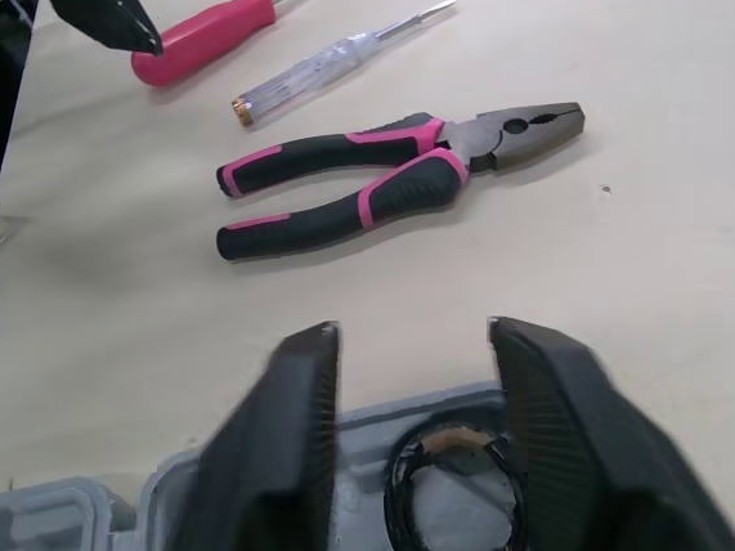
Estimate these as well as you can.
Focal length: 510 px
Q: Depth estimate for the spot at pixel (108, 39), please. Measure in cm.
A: 17.5 cm
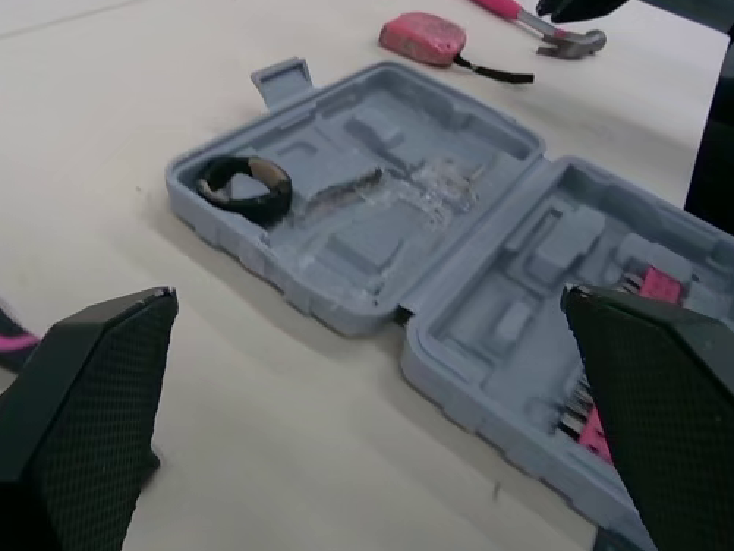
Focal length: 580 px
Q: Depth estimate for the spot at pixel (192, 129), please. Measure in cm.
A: 31.1 cm
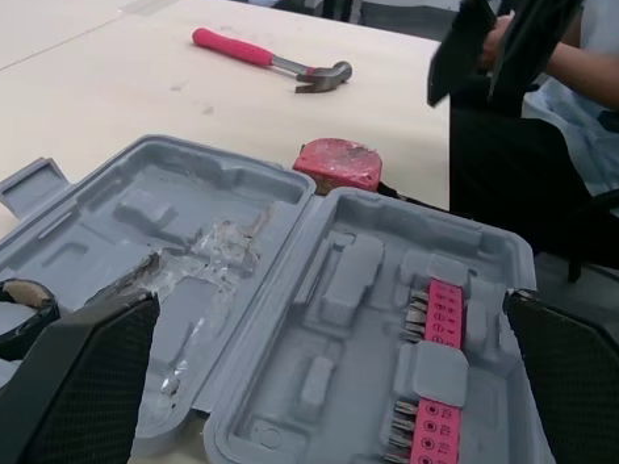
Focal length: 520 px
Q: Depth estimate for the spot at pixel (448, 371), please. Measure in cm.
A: 21.1 cm
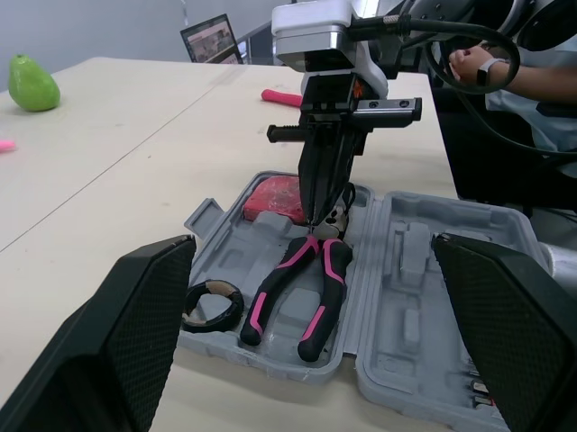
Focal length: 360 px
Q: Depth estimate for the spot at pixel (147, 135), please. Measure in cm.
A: 49.8 cm
